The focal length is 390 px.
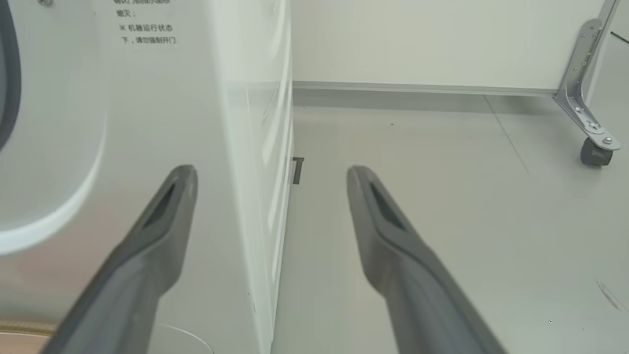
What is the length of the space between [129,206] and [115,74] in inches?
4.11

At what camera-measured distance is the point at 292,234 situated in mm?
640

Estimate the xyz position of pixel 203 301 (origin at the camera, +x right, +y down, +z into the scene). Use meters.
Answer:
(-0.101, 0.112, 0.340)

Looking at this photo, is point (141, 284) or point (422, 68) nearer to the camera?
point (141, 284)

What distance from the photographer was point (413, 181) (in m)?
0.758

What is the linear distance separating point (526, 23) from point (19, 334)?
92.6cm

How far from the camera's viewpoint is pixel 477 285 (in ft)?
1.933

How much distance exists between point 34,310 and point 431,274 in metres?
0.433

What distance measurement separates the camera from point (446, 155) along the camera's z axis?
0.823 meters

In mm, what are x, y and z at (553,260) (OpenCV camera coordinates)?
(354, 124, 629)

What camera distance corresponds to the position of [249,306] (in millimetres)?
345

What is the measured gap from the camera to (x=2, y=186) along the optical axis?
0.274 meters

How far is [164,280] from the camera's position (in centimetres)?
8.1

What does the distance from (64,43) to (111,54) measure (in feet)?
0.135

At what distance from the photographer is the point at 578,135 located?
2.917ft

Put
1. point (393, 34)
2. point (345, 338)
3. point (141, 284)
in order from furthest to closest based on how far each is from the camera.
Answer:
point (393, 34)
point (345, 338)
point (141, 284)

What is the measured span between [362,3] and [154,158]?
0.630 meters

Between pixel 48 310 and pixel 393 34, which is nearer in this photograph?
pixel 48 310

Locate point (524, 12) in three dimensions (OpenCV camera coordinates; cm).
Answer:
(38.2, -30.5, 75.6)

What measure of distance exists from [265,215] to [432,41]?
0.599 metres

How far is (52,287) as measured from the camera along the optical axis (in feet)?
1.085

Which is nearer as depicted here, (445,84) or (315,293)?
(315,293)

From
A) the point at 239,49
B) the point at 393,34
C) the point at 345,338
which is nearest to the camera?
the point at 239,49
